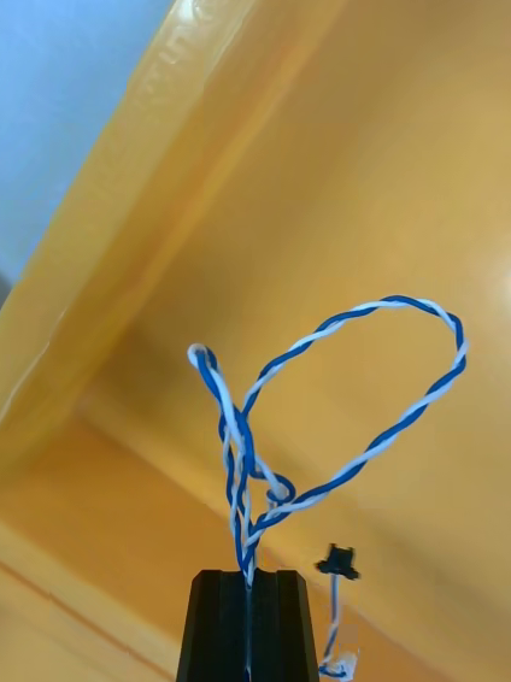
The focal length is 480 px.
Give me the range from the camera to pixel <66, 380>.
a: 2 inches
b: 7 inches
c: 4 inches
b: 7 inches
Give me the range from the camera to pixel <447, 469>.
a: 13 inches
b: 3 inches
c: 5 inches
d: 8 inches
d: 8 inches
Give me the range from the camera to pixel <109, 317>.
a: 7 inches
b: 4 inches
a: 7 inches
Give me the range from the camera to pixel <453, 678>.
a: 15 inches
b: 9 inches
b: 9 inches
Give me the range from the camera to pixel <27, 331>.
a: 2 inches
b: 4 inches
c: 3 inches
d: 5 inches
d: 5 inches
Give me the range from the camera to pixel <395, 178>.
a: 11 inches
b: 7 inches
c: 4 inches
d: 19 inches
b: 7 inches
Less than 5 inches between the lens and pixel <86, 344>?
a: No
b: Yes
a: No
